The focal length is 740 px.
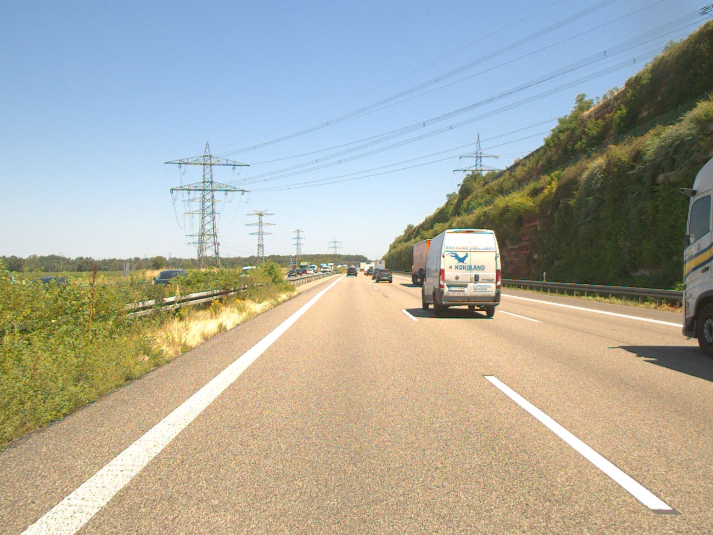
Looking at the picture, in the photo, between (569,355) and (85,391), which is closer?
(85,391)

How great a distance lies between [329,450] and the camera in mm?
6234

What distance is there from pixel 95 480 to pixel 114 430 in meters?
1.62

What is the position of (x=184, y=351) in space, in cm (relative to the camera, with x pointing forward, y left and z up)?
(1346, 312, -144)

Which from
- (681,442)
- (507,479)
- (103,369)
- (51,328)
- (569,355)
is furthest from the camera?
(569,355)

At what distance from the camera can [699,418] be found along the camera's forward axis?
7.68 m

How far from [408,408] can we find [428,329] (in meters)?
10.6

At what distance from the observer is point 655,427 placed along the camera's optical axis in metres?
7.21

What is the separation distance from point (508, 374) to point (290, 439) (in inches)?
198

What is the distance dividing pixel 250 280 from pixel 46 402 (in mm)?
24681

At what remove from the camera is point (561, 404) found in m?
8.38

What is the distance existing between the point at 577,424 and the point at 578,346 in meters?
7.81

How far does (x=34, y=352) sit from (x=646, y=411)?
7293 mm

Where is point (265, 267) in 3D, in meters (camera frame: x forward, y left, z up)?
(40.08, 4.94, 0.03)

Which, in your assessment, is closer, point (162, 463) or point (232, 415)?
point (162, 463)

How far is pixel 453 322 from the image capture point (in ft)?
70.5

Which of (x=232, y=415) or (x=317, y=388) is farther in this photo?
(x=317, y=388)

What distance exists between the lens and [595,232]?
49.3 metres

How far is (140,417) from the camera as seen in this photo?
24.9 feet

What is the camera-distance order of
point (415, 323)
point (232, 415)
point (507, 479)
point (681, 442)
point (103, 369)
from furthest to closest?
point (415, 323) → point (103, 369) → point (232, 415) → point (681, 442) → point (507, 479)

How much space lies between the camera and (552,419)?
7.86 metres

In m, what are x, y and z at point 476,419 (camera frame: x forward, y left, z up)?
(7.41, -1.20, -1.45)

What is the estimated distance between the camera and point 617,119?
62.7 meters
